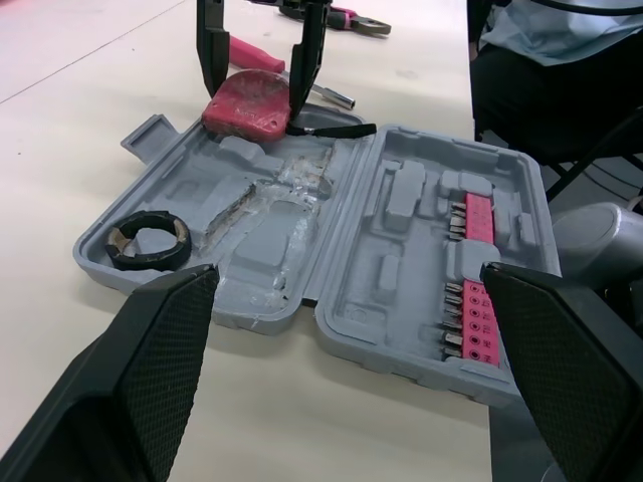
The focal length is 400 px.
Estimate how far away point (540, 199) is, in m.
0.25
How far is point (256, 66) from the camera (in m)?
0.40
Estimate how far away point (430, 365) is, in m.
0.17
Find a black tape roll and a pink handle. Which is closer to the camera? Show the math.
Black tape roll: at (168, 260), depth ≈ 20.5 cm
Pink handle: at (246, 55), depth ≈ 40.4 cm
Depths: 20.5 < 40.4
Closer: black tape roll
